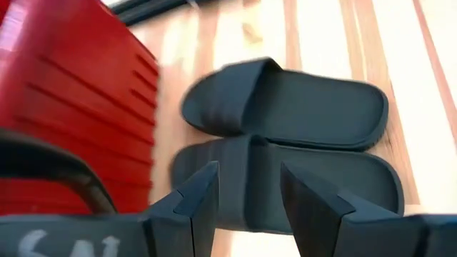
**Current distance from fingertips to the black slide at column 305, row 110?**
15.7 cm

